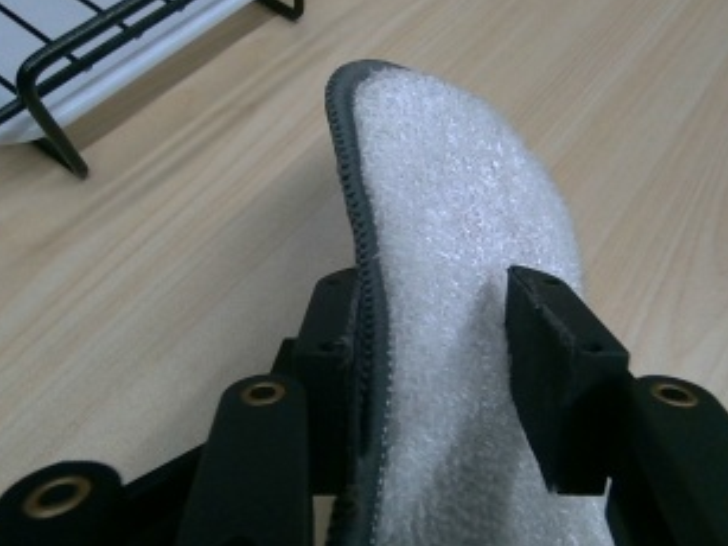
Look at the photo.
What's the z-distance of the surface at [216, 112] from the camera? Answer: 189mm
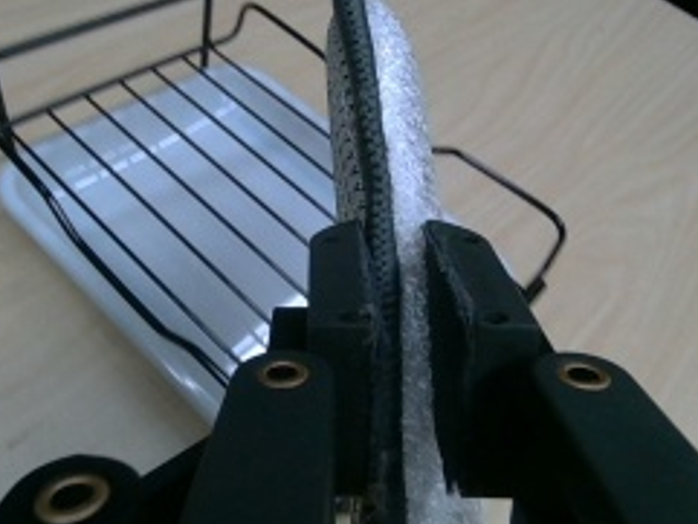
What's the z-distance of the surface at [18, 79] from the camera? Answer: 307mm
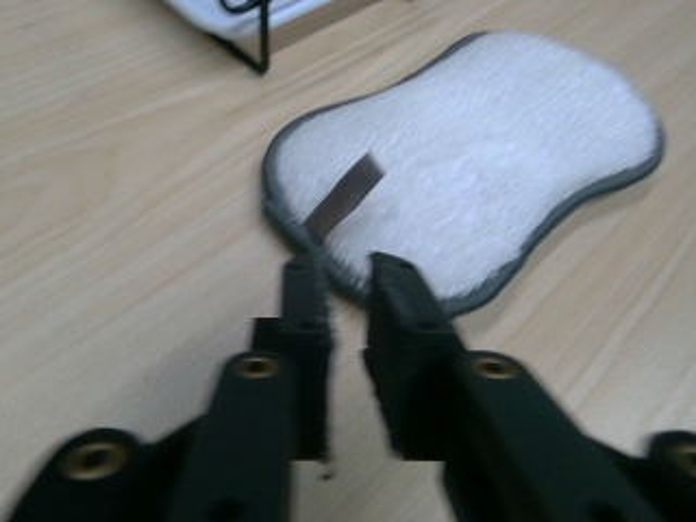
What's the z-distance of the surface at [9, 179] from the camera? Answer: 159mm
